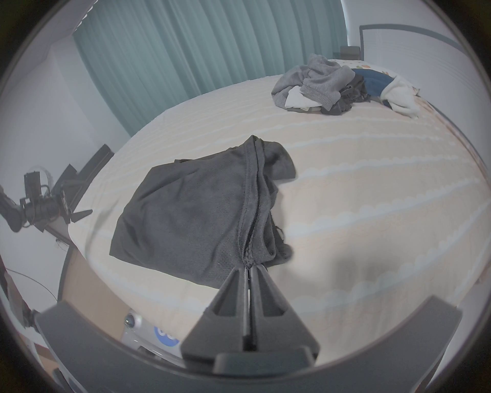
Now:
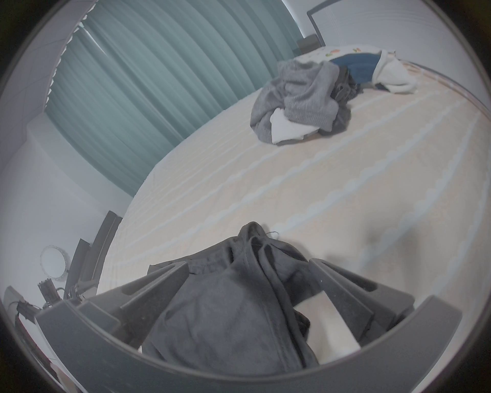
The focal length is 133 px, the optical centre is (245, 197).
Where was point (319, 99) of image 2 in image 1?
[327, 85]
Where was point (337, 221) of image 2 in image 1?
[313, 151]
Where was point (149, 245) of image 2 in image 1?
[151, 160]
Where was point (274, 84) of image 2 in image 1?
[301, 68]
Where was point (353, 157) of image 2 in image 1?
[337, 127]
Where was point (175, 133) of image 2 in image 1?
[195, 88]
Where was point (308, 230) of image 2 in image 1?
[291, 151]
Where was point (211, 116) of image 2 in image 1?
[235, 82]
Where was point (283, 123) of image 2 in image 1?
[297, 95]
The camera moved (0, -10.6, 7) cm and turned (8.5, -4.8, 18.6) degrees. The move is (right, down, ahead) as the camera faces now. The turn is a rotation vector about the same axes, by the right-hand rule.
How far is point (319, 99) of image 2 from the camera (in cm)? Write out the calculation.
Match in image 1: (327, 85)
Lens distortion: too large to triangulate
Depth ~ 16.6 cm
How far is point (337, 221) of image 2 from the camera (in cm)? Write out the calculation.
Match in image 1: (313, 151)
Lens distortion: too large to triangulate
Depth ~ 12.6 cm
